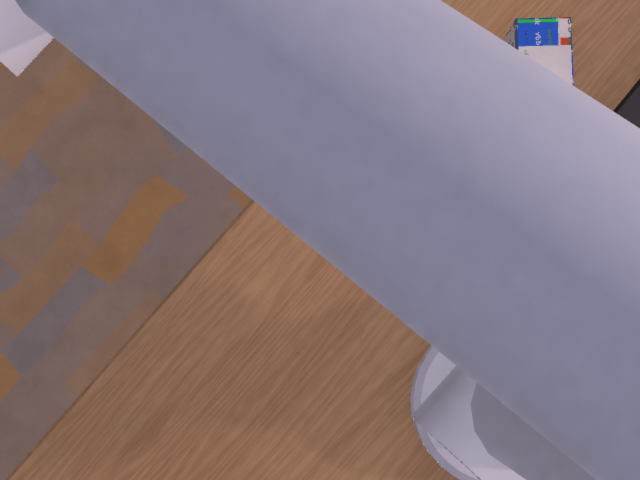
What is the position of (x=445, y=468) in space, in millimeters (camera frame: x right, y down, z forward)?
(68, 124, 812)

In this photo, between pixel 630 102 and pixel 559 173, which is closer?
pixel 559 173

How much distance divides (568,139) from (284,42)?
60mm

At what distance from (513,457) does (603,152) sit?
363 millimetres

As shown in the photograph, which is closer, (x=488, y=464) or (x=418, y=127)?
(x=418, y=127)

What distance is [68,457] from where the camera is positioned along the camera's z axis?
33.24 inches

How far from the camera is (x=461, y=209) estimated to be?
0.26 meters

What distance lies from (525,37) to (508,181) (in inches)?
20.75

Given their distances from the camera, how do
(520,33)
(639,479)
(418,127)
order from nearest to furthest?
(639,479) → (418,127) → (520,33)

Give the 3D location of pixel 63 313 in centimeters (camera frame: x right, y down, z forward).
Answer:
(-30.0, 8.6, 174.6)

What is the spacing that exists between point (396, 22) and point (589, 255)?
2.50 inches

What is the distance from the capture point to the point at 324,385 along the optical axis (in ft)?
2.78

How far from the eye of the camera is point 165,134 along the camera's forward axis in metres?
1.76

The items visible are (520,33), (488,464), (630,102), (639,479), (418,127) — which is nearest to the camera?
(639,479)

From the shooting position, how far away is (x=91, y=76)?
1.77 meters

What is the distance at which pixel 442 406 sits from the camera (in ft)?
2.36

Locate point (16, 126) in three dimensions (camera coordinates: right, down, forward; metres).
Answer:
(-0.358, -0.134, 1.763)

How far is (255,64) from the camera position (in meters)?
0.29

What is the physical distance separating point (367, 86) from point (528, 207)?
0.04 meters

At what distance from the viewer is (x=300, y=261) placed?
33.56 inches

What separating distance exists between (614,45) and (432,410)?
265 millimetres

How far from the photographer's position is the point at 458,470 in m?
0.81

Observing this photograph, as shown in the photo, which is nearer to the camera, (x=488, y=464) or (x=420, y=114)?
(x=420, y=114)
